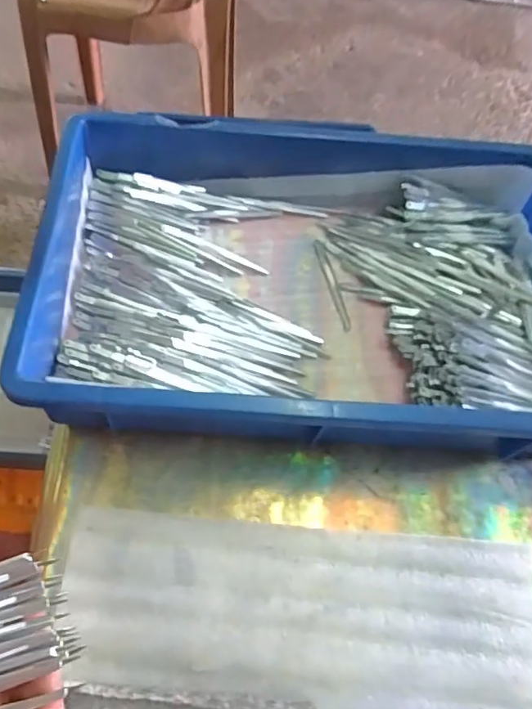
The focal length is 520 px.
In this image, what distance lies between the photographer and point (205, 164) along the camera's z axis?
1.639 feet

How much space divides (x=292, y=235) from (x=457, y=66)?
157.8 cm

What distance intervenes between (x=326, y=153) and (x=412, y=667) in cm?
42.0

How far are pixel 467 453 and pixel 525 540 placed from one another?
7.1cm

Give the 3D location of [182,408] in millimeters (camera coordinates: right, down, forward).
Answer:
(-55, 35, 325)

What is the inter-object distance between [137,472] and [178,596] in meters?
0.093

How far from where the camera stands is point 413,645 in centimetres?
33.4

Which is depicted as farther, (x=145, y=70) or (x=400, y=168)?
(x=145, y=70)

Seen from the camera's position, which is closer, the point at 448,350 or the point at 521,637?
the point at 521,637

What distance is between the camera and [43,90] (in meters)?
1.064

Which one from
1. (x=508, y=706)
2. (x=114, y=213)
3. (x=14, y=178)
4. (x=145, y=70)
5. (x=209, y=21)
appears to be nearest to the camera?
(x=508, y=706)

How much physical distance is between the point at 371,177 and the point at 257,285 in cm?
15.4

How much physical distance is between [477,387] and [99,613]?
0.984 feet

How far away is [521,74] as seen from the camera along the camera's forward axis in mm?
1814

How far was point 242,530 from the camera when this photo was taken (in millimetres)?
359

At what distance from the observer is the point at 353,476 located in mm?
398

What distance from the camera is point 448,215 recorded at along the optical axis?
51.8 cm

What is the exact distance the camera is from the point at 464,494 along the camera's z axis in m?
0.406

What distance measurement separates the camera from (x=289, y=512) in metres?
0.373

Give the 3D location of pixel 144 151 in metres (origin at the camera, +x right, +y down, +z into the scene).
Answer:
(-0.115, -0.184, 0.485)

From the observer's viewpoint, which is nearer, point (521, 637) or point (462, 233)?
point (521, 637)

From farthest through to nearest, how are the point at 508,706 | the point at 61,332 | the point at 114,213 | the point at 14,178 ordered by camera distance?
the point at 14,178 > the point at 114,213 > the point at 61,332 > the point at 508,706

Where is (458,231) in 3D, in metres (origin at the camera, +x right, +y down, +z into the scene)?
(0.169, -0.108, 0.513)
